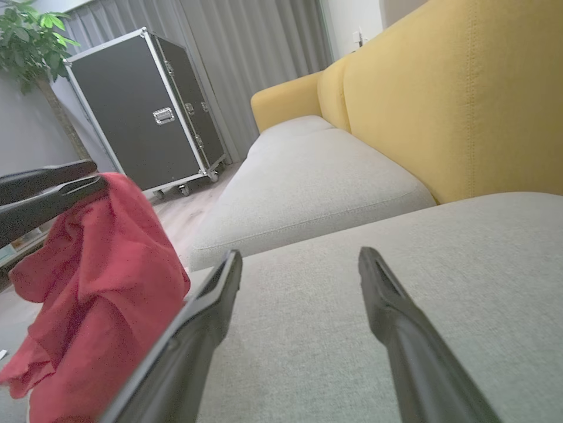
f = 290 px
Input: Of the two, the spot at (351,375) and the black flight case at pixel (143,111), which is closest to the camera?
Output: spot at (351,375)
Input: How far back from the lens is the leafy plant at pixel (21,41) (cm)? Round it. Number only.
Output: 251
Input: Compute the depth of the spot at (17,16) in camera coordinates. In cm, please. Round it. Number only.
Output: 257
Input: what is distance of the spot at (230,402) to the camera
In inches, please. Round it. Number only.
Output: 8
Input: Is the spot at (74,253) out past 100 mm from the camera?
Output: yes
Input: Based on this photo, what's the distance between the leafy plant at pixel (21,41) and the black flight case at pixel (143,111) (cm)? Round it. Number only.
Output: 122
